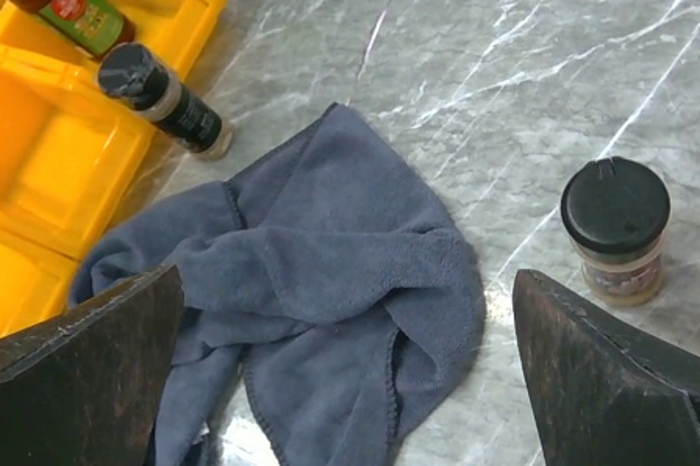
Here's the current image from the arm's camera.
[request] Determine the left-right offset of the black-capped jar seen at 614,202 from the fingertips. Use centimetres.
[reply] Right: 10.4 centimetres
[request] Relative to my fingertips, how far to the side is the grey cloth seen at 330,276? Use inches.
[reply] Left: 0.6 inches
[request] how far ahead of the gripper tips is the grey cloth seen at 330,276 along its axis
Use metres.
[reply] 0.123 metres
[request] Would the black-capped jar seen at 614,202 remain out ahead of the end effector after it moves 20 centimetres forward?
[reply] Nope
